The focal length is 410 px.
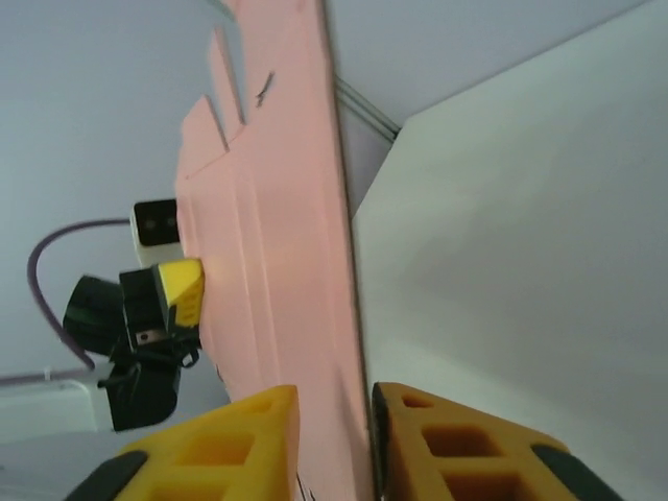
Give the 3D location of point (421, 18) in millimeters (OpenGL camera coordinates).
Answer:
(128, 347, -606)

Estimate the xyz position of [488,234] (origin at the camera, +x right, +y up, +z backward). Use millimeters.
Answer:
(169, 17, -449)

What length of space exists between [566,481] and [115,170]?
2.634ft

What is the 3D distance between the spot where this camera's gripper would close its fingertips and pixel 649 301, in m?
0.28

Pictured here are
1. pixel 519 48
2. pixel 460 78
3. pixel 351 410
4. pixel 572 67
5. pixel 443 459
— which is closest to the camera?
pixel 443 459

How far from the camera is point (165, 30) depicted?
0.73 meters

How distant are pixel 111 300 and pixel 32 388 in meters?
0.12

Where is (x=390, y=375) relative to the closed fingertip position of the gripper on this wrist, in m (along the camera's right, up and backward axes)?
(0.062, -0.107, -0.370)

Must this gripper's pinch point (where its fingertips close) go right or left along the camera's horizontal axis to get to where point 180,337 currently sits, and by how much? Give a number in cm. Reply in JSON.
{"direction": "left", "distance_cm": 12.6}

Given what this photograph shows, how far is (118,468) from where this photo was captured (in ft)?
0.20

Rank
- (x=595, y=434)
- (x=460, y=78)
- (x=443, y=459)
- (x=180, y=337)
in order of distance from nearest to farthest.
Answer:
(x=443, y=459) < (x=595, y=434) < (x=180, y=337) < (x=460, y=78)

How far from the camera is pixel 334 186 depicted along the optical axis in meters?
0.08

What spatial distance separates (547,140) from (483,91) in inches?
8.98

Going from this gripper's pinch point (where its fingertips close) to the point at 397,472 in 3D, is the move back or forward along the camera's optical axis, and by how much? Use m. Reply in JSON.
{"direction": "back", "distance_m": 0.026}

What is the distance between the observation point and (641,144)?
0.34 meters

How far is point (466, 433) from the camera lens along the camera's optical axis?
0.07 m

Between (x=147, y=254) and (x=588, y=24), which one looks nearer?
(x=147, y=254)

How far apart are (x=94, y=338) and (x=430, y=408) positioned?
396 mm

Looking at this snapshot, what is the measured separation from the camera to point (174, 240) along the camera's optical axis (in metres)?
0.35

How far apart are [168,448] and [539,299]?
351mm

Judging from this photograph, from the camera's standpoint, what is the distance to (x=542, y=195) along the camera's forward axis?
41.1 centimetres

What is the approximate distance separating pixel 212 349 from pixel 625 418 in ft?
0.91

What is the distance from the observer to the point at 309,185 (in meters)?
0.09

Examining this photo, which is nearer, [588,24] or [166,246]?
[166,246]

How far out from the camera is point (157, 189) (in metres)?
0.74

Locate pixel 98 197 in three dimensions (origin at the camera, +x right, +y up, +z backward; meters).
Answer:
(-0.418, 0.092, -0.713)

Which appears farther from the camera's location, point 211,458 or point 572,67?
point 572,67
